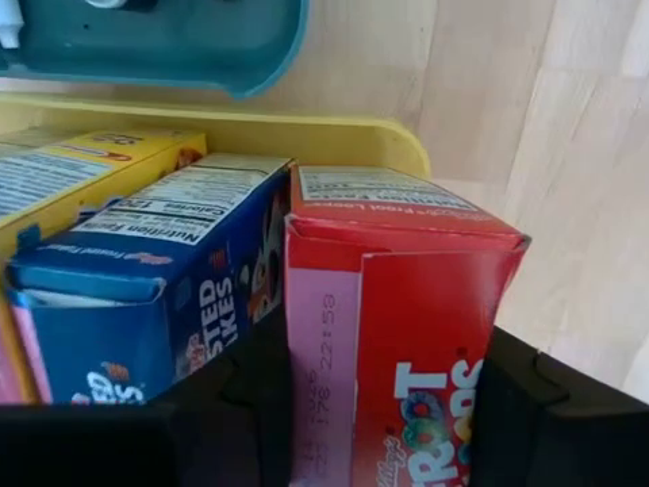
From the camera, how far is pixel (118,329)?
Around 8.3 centimeters

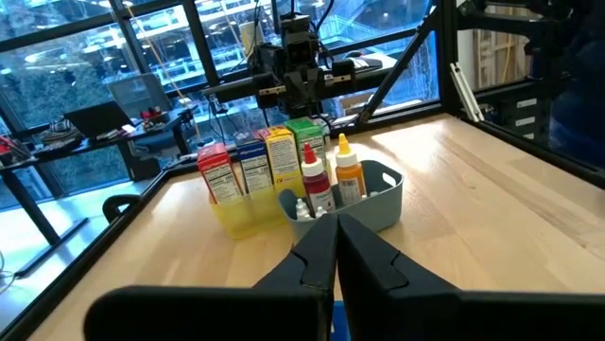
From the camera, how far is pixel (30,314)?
Around 38.1 centimeters

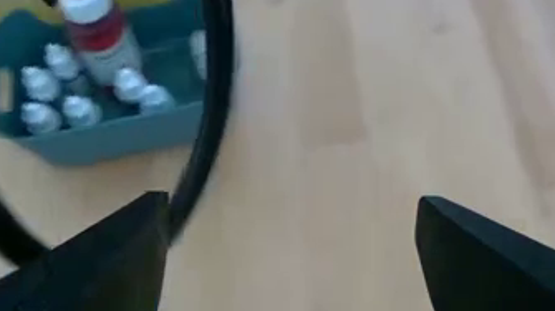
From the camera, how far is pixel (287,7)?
Around 38.7 centimeters

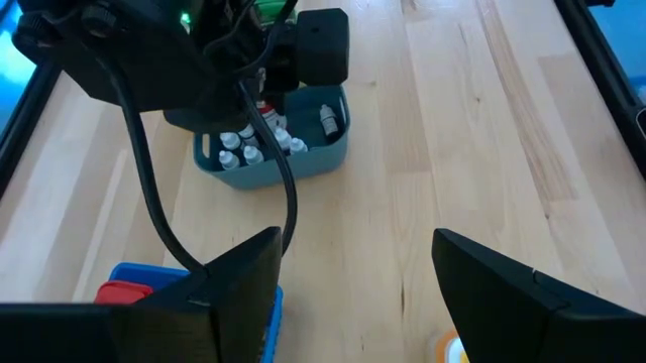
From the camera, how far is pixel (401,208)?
Around 32.3 centimeters

